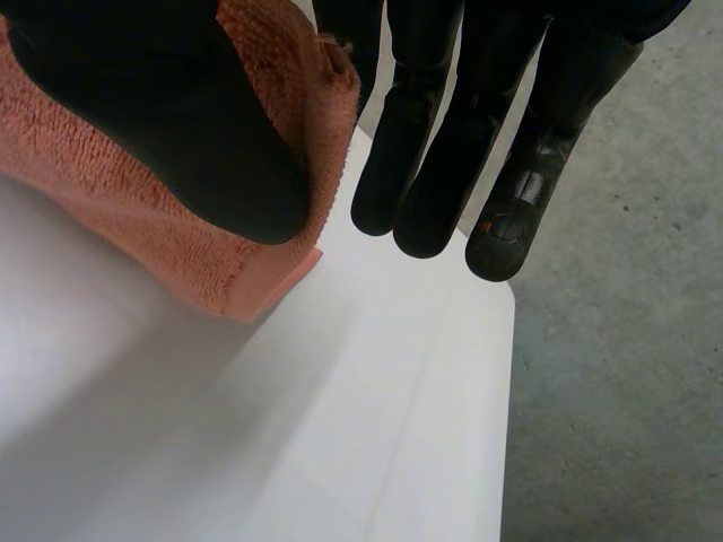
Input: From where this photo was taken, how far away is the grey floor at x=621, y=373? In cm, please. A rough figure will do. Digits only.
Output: 77
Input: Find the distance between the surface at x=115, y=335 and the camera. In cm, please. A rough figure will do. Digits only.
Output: 26
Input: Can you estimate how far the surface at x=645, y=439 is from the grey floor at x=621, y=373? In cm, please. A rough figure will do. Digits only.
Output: 15
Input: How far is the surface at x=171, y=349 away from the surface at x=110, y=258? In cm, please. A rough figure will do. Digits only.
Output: 7
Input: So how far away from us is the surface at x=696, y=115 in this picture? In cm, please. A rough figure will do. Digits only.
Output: 58
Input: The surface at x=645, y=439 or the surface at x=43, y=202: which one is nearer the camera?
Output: surface at x=43, y=202
